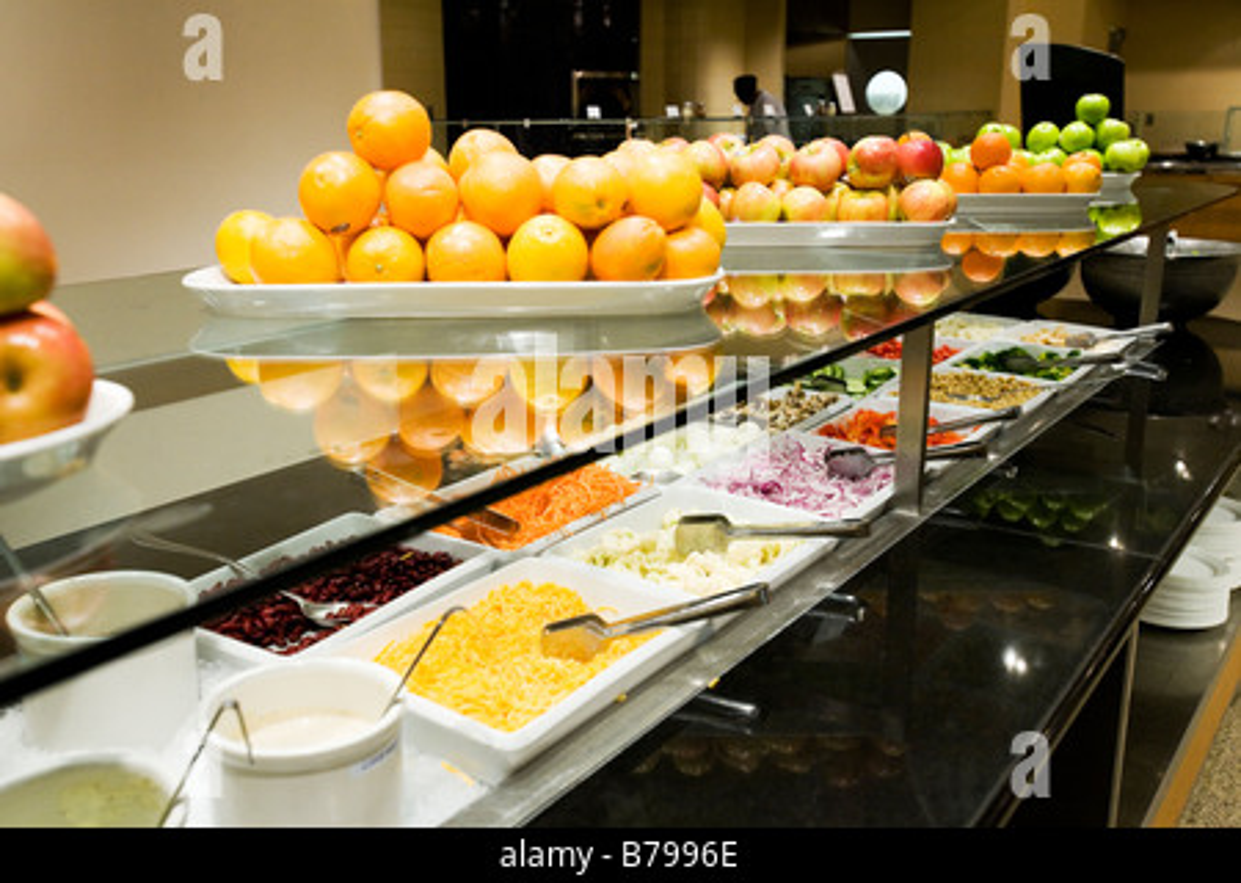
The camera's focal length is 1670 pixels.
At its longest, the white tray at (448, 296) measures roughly 0.41 m.
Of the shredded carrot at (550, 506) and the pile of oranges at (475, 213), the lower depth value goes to the pile of oranges.
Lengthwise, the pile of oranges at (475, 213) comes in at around 0.39 m.
